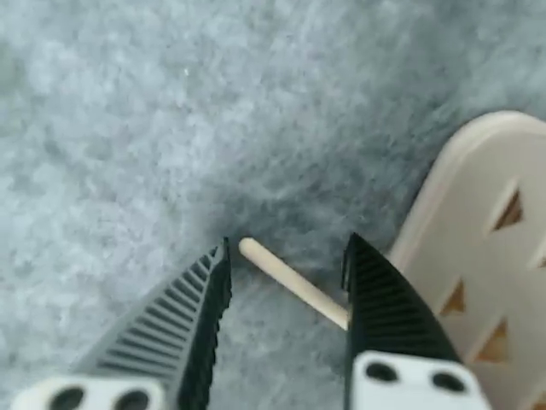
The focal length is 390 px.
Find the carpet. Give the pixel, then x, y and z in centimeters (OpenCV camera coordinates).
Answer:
(129, 129), at (-3.7, -1.9, 10.4)

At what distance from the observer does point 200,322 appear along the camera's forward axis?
92 millimetres

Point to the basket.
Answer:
[478, 205]

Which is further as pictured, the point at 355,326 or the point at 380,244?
the point at 380,244

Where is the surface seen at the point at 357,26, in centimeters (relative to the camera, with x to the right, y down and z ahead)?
(2.2, -4.2, 9.4)

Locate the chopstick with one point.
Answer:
[290, 280]

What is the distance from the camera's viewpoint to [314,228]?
0.118m

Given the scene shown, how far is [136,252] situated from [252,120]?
5.5cm

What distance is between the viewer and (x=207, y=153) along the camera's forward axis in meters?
0.107

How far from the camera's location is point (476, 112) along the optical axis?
4.10 inches

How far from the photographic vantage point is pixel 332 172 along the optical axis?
110 mm

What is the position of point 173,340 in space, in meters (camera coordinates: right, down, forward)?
(-0.021, 0.031, 0.086)

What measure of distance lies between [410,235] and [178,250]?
7.1 cm

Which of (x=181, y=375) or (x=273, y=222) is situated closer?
(x=181, y=375)

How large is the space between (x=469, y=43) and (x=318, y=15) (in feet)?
0.126

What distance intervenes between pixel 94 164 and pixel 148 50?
0.035 m

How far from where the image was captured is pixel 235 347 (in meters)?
0.133

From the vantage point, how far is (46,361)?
0.462 feet

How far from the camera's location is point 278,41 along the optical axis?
0.310 ft
